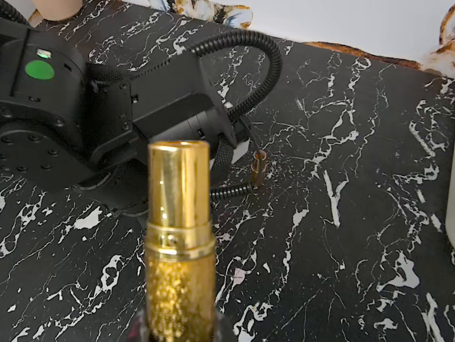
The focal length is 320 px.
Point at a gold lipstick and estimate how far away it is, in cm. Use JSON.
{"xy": [177, 235], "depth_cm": 7.9}
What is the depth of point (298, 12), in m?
0.63
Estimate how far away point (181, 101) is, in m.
0.20
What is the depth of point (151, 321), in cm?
8.3
